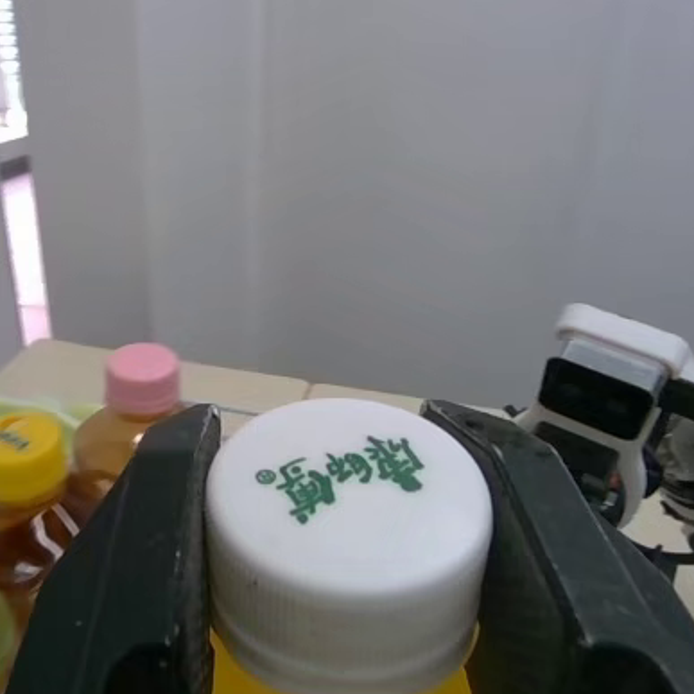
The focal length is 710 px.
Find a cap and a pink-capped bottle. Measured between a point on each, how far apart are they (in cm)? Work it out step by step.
Cap: at (352, 511), depth ≈ 7.3 cm
Pink-capped bottle: at (140, 368), depth ≈ 28.4 cm
Difference in the image plane ≈ 5.9 cm
Depth difference = 28.4 - 7.3 = 21.1 cm
Distance = sqrt(difference in the image plane^2 + depth difference^2) = sqrt(5.9^2 + 21.1^2) = 21.9 cm
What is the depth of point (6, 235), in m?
0.914
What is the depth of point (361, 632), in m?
0.067
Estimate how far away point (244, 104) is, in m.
1.042
